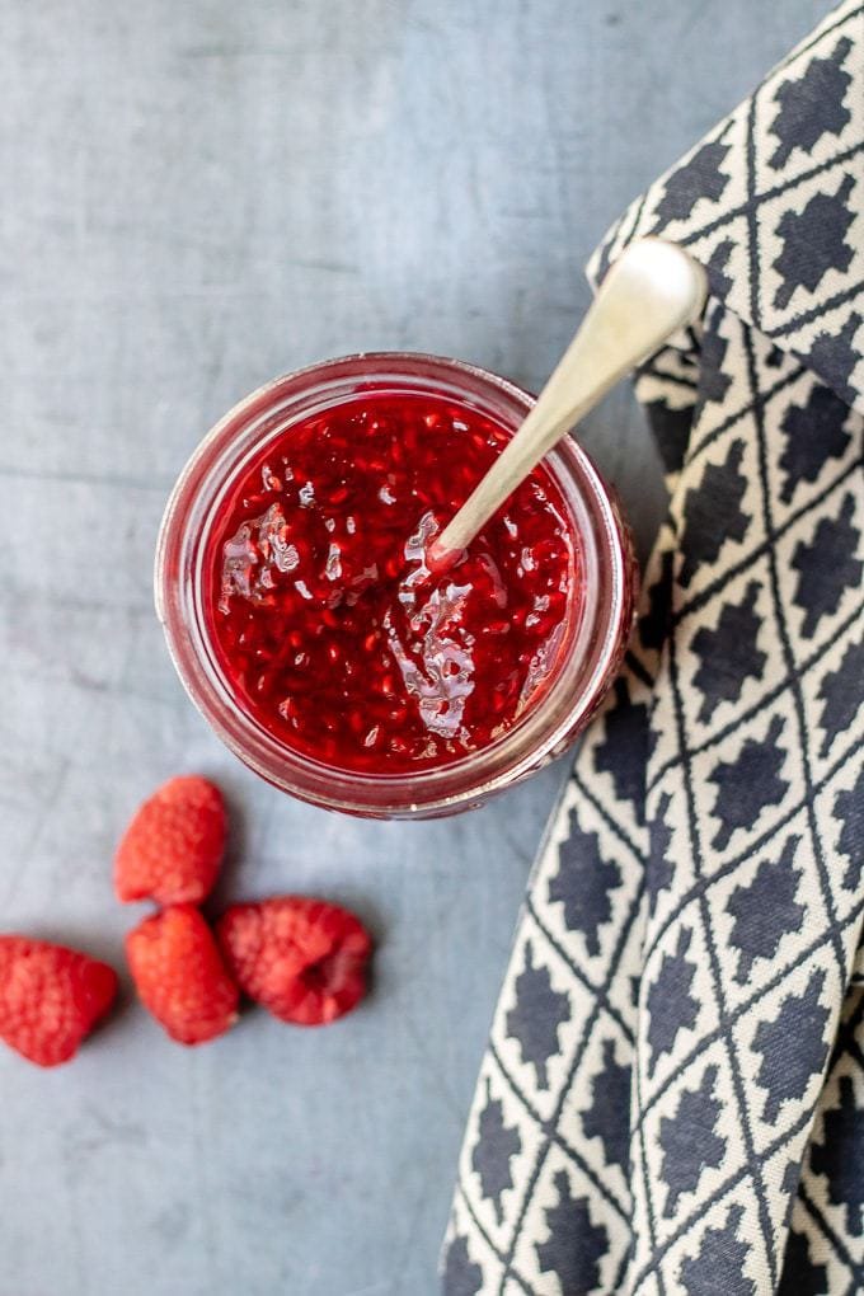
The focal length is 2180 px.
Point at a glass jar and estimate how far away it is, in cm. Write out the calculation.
Pixel: (540, 714)
Edge pixels: (187, 469), (595, 707)
Size in pixels = sqrt((595 - 187)**2 + (707 - 469)**2) = 472 px
Actual size ~ 7.6 cm
Depth = focal length * actual size / size in pixels = 2180 * 7.6 / 472 = 35.1 cm
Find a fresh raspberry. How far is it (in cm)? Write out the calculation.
Pixel: (296, 957)
Edge pixels: (219, 921), (364, 986)
Size in pixels = sqrt((364 - 219)**2 + (986 - 921)**2) = 159 px
Actual size ~ 2.9 cm
Depth = focal length * actual size / size in pixels = 2180 * 2.9 / 159 = 39.8 cm
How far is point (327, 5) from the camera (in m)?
0.402
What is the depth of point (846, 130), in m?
0.357
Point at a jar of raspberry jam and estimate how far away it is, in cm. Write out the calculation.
Pixel: (370, 601)
Edge pixels: (191, 461), (587, 718)
Size in pixels = sqrt((587 - 191)**2 + (718 - 461)**2) = 472 px
Actual size ~ 7.6 cm
Depth = focal length * actual size / size in pixels = 2180 * 7.6 / 472 = 35.1 cm
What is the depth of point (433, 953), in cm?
40.6
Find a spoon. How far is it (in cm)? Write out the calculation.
Pixel: (587, 372)
Edge pixels: (432, 569), (682, 250)
Size in pixels = sqrt((682 - 432)**2 + (569 - 250)**2) = 405 px
Actual size ~ 5.7 cm
Depth = focal length * actual size / size in pixels = 2180 * 5.7 / 405 = 30.7 cm
